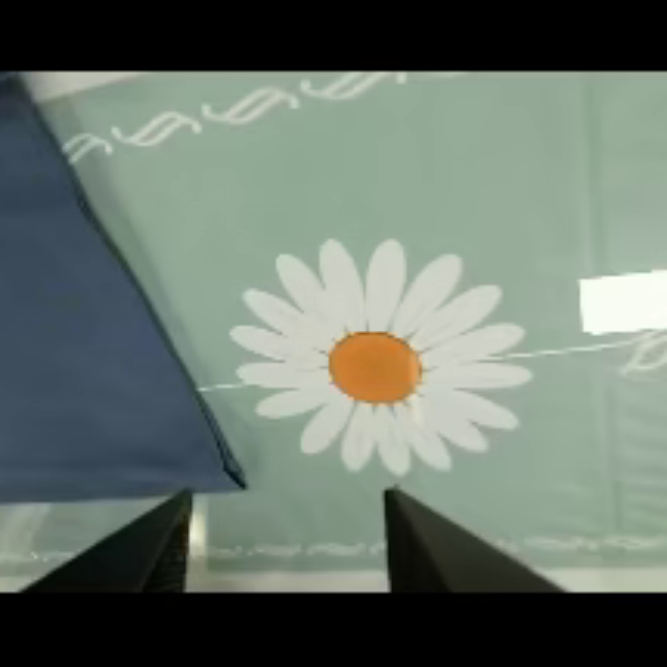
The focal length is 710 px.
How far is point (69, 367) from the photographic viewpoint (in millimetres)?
327

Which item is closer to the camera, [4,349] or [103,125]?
[103,125]

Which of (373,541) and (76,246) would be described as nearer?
(76,246)

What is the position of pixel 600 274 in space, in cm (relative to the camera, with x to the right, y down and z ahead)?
(9.6, -2.1, 26.6)

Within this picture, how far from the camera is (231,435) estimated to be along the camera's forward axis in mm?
338

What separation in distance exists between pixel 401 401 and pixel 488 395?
0.119ft

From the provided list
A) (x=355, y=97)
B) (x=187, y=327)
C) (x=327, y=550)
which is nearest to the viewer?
(x=355, y=97)

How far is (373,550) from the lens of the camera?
0.371 meters

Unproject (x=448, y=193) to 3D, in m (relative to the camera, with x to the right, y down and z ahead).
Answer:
(0.040, -0.049, 0.255)

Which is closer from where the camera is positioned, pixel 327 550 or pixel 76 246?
pixel 76 246

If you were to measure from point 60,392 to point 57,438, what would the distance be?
1.30 inches

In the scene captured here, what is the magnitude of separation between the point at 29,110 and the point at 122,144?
3.5 cm

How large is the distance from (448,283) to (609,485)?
12.6 centimetres

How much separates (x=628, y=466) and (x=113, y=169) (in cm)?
24.6

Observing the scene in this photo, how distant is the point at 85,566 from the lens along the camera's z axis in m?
0.137

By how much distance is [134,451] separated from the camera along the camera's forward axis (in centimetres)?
35.1

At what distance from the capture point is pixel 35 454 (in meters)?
0.365

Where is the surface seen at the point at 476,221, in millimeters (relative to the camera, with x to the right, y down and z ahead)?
(50, -39, 259)

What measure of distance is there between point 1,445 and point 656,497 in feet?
1.051

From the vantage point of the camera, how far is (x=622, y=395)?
0.294 meters

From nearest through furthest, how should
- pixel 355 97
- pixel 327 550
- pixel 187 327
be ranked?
pixel 355 97, pixel 187 327, pixel 327 550

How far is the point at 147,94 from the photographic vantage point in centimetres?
24.8

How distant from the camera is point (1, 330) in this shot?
0.319m
